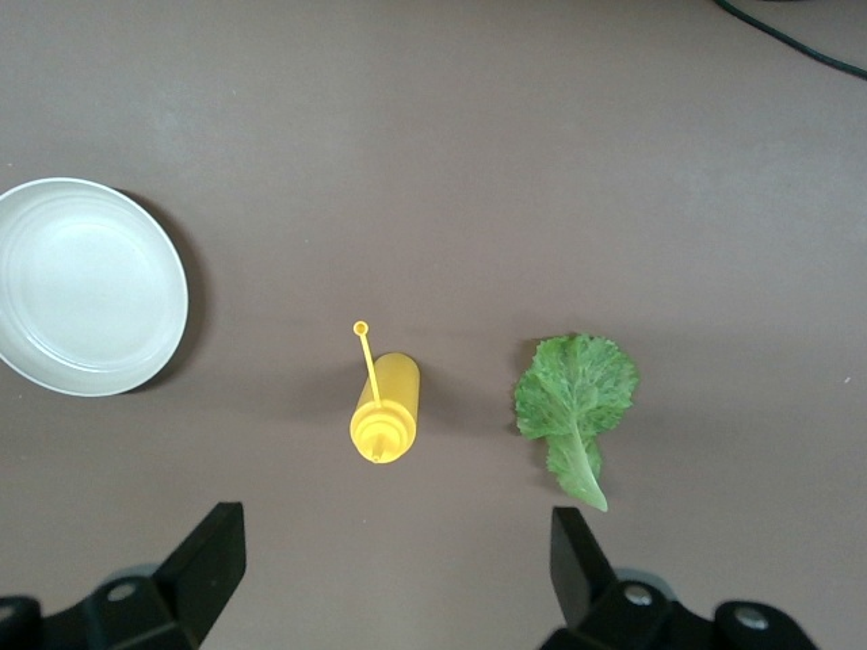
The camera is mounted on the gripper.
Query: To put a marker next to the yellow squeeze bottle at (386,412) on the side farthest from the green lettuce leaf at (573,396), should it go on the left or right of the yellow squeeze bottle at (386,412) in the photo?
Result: Left
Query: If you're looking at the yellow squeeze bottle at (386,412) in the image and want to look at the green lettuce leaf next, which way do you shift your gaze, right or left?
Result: Right
